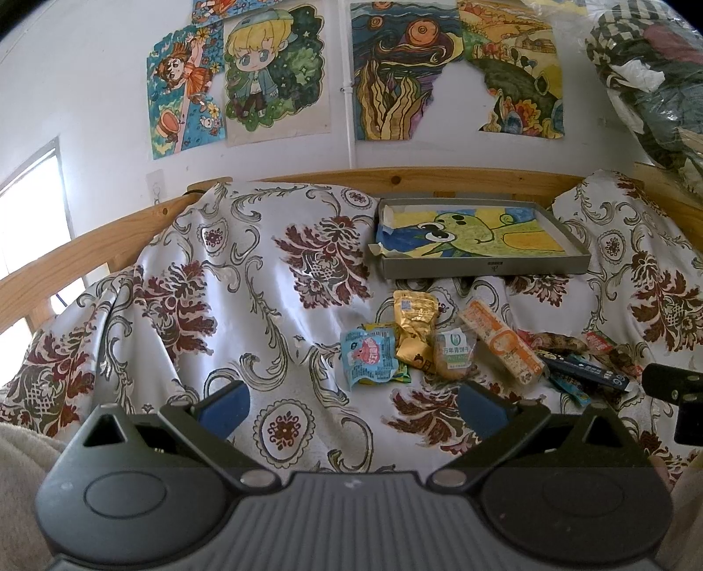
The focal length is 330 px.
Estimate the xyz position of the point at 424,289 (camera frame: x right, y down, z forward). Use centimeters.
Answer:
(10.8, -2.4, 49.8)

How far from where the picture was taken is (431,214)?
2.127ft

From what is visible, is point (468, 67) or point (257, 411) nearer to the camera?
point (257, 411)

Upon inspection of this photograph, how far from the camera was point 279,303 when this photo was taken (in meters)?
0.394

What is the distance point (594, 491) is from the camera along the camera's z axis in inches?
1.72

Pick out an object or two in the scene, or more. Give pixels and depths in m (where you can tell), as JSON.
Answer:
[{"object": "blue pouch", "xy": [368, 358], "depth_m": 0.366}, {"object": "gold packet", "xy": [413, 327], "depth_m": 0.391}, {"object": "long orange wafer pack", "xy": [501, 341], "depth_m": 0.351}, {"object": "window", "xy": [31, 207]}, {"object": "floral bedcover", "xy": [246, 281], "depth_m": 0.424}, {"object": "round biscuit", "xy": [453, 360], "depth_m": 0.353}]

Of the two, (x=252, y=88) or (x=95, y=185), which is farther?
(x=95, y=185)

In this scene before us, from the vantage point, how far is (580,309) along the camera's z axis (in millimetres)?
406

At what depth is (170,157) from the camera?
717 mm

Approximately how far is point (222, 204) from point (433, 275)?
364mm

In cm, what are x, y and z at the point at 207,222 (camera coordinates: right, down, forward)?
(-24.7, -14.0, 49.5)

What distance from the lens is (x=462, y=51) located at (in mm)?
557

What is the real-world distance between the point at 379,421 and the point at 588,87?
93.2 cm

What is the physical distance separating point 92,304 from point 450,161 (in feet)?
2.448

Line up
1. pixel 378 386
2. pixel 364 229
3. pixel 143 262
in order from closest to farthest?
pixel 378 386
pixel 143 262
pixel 364 229

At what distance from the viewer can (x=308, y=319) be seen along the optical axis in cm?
41.5

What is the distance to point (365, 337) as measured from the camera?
39.5cm

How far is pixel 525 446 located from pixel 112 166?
44.40 inches
